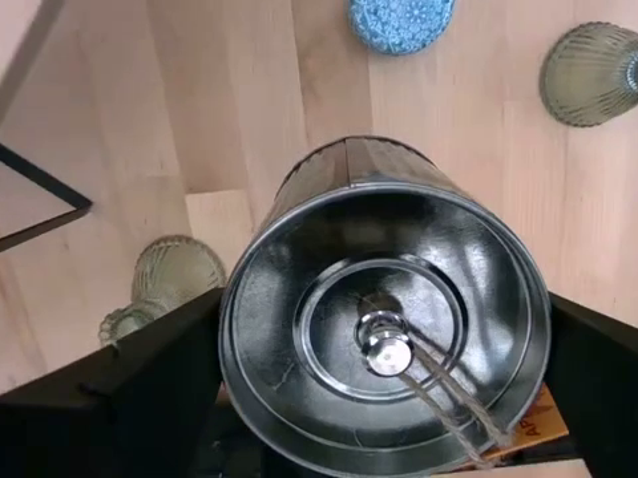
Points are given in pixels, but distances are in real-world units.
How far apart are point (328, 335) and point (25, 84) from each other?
1.016 ft

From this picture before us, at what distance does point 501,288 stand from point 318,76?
0.239 metres

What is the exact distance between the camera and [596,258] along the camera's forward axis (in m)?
0.331

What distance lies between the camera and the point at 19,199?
12.68 inches

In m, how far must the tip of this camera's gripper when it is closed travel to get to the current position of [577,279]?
0.300

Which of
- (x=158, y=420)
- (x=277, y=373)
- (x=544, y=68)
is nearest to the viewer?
(x=158, y=420)

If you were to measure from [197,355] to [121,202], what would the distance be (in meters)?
0.269

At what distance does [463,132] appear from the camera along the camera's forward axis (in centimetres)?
30.4

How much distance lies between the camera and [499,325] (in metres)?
0.095

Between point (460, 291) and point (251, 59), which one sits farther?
point (251, 59)

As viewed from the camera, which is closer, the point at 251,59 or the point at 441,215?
the point at 441,215

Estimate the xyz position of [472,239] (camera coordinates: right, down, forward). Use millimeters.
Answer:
(33, 0, 90)

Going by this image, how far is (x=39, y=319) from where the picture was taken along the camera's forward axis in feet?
1.149

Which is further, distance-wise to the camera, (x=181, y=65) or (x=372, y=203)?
(x=181, y=65)

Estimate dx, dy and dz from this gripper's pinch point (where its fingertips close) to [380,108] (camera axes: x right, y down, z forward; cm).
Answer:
(2.7, -11.0, 19.2)

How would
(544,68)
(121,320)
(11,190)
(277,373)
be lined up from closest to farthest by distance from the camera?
(277,373), (121,320), (544,68), (11,190)

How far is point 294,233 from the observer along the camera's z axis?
9.0 centimetres

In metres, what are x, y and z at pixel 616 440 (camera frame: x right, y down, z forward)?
(0.054, 0.036, 0.074)

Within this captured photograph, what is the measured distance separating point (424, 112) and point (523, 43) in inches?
3.17

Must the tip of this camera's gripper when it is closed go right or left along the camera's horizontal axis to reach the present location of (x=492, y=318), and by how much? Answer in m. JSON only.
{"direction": "right", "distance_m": 0.022}

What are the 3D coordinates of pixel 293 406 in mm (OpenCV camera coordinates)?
(-6, 40, 103)

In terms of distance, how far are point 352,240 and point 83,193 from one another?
0.958ft

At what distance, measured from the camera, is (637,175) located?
0.312 meters

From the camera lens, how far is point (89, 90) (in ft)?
0.982

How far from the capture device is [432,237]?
0.090 meters

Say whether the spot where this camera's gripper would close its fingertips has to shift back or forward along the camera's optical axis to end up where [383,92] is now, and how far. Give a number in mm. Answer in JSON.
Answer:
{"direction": "forward", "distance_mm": 188}

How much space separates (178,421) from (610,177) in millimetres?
348
